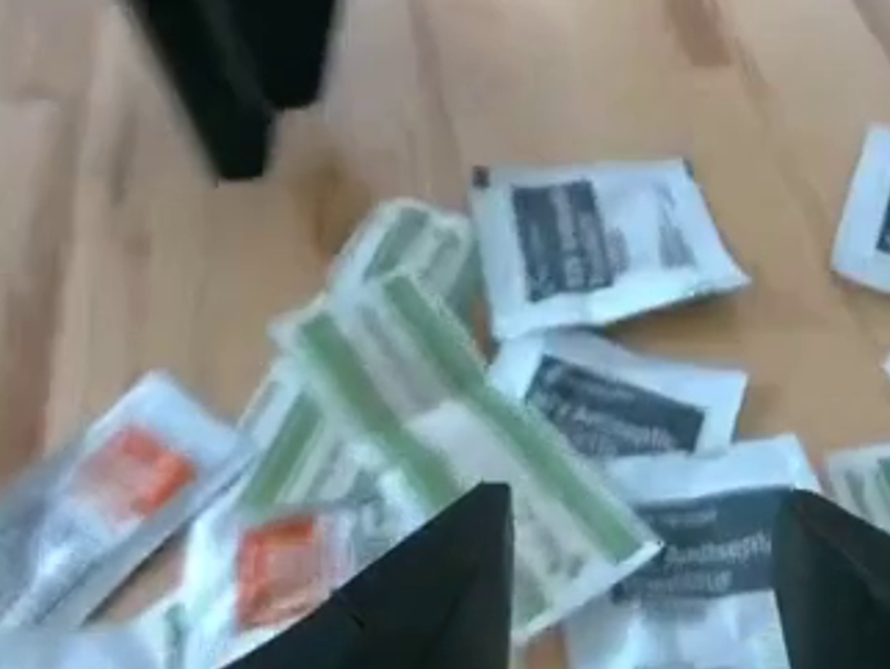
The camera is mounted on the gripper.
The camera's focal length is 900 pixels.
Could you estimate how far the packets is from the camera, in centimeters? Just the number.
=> 21.0
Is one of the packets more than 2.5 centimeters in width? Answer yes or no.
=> yes
